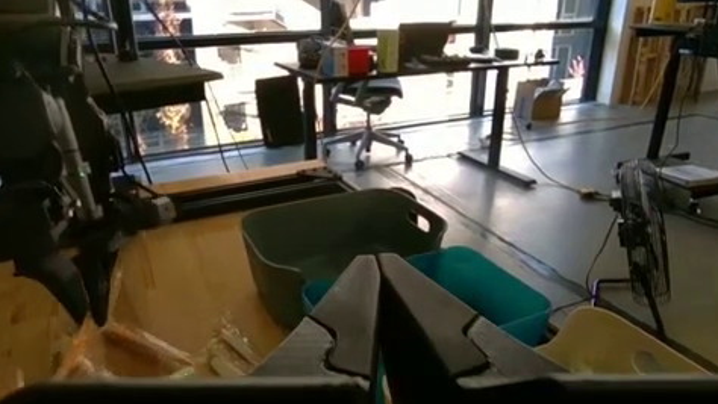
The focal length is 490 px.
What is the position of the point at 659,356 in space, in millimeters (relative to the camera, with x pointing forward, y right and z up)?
(346, 205, -105)

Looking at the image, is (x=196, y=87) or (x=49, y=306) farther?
(x=196, y=87)

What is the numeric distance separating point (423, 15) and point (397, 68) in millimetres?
1650

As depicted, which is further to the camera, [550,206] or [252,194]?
[550,206]

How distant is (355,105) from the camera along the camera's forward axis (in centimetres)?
338.9

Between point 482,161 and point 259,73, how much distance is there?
5.669ft

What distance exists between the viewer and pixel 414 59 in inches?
103.01

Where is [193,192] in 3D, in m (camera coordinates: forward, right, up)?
(0.780, -0.268, 0.015)

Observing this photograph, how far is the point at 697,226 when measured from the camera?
2.645 m

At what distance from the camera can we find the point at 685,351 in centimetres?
172.7

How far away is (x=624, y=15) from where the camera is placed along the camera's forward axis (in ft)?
14.985

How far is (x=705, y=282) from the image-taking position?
2.139 m

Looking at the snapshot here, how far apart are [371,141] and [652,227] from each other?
2.091 metres

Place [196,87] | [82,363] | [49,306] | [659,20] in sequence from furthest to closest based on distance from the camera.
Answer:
1. [659,20]
2. [196,87]
3. [49,306]
4. [82,363]

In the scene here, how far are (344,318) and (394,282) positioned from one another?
0.018 m

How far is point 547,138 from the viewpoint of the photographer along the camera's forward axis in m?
4.071

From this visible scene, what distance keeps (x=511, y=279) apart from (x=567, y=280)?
1845mm

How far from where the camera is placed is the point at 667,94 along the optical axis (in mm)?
3068

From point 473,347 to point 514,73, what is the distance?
4682 millimetres

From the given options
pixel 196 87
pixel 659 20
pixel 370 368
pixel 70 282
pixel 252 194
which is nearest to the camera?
pixel 370 368

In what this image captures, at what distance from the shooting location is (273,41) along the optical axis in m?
3.515

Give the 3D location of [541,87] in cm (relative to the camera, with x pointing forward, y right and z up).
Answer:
(445.8, 163.7, 103.8)

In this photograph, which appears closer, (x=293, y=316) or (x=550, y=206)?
(x=293, y=316)
